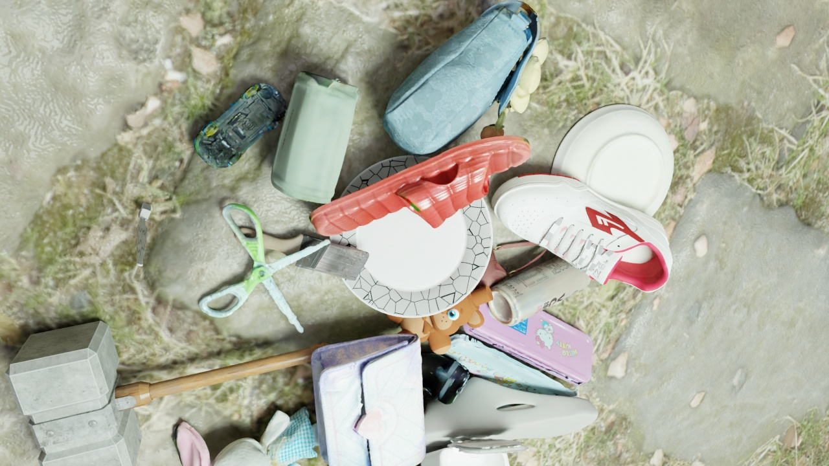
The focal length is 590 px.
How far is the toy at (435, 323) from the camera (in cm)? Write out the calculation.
Opposite edges: (389, 318), (490, 287)
True size parallel to the image plane ≈ 12.8 cm
Size in the image = √((490 - 389)² + (318 - 287)²) = 106 px
Distance from the camera = focal length · true size / size in the image = 590 · 12.8 / 106 = 71.2 cm
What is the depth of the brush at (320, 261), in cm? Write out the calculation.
Opposite edges: (239, 228), (365, 263)
True size parallel to the image plane ≈ 14.9 cm
Size in the image = √((365 - 239)² + (263 - 228)²) = 131 px
Distance from the camera = focal length · true size / size in the image = 590 · 14.9 / 131 = 67.1 cm
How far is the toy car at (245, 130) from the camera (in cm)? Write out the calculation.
Opposite edges: (202, 160), (279, 92)
True size parallel to the image plane ≈ 10.7 cm
Size in the image = √((279 - 202)² + (160 - 92)²) = 103 px
Distance from the camera = focal length · true size / size in the image = 590 · 10.7 / 103 = 61.3 cm
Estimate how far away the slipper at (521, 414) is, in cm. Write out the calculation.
Opposite edges: (424, 426), (594, 406)
True size parallel to the image plane ≈ 23.1 cm
Size in the image = √((594 - 424)² + (426 - 406)²) = 171 px
Distance from the camera = focal length · true size / size in the image = 590 · 23.1 / 171 = 79.7 cm
